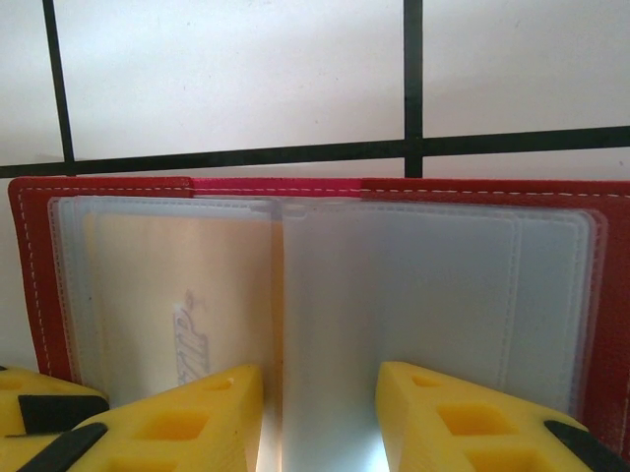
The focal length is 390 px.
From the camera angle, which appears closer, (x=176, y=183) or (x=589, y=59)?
(x=589, y=59)

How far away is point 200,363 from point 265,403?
20 millimetres

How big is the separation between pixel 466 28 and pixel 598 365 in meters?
0.072

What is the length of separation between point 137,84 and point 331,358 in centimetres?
8.7

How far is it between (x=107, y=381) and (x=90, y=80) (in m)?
0.087

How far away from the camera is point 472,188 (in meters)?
0.079

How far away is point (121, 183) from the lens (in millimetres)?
102

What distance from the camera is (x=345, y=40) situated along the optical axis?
86 mm

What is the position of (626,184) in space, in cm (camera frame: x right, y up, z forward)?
(5.8, 1.0, 7.2)

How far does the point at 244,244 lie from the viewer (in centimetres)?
9.0

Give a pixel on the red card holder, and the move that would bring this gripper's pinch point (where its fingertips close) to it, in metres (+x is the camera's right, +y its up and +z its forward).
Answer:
(443, 296), offset (0.024, 0.023, -0.013)

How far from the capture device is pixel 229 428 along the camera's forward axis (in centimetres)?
6.4

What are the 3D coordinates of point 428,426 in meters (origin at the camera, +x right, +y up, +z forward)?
(0.018, -0.030, 0.062)

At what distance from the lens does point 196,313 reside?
9.7 centimetres

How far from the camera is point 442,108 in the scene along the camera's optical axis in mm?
83

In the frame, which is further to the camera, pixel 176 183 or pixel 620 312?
pixel 176 183

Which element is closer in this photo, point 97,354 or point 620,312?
point 620,312

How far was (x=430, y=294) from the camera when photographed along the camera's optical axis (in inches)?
3.16
